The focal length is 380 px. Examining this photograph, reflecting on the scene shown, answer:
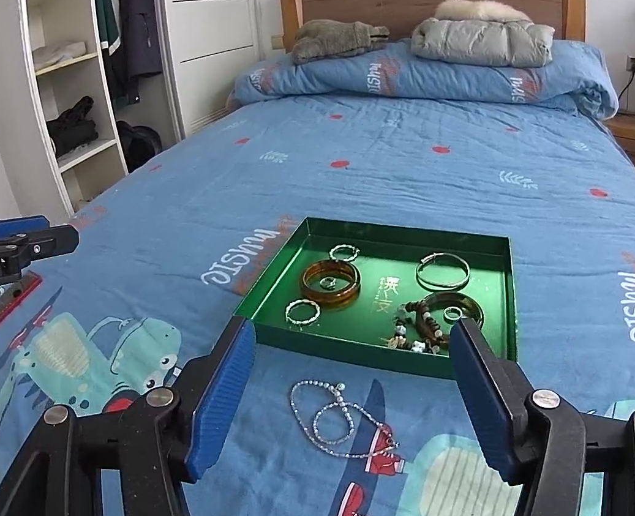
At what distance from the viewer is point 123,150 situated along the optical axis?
1.516m

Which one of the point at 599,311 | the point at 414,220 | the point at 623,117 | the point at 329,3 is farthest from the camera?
the point at 329,3

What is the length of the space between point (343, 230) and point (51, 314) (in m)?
0.501

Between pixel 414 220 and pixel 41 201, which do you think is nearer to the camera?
pixel 414 220

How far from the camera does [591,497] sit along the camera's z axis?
0.205m

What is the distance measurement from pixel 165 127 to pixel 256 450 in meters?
1.703

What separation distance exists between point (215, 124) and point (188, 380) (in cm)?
136.3

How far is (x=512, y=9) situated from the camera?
1.135 m

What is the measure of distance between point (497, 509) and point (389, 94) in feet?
4.499

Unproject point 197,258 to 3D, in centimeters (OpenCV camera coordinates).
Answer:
(-18.7, 0.2, 57.0)

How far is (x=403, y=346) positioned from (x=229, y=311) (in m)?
0.219

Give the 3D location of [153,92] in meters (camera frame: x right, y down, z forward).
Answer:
(-0.803, -0.763, 1.558)

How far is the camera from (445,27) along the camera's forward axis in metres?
1.150

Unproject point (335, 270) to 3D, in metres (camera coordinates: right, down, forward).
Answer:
(0.023, 0.017, 0.499)

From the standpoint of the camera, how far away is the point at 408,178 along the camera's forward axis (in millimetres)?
725

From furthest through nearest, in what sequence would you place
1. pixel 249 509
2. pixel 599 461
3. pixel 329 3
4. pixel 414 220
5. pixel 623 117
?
pixel 329 3 → pixel 623 117 → pixel 414 220 → pixel 249 509 → pixel 599 461

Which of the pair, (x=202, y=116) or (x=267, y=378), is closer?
(x=267, y=378)

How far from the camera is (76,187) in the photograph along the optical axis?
163.3cm

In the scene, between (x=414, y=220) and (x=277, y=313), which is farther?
(x=414, y=220)

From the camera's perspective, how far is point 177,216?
0.699 meters

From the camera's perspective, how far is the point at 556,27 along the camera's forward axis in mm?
1234

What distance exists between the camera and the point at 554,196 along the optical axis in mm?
615

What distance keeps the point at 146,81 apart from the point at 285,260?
1.532 m
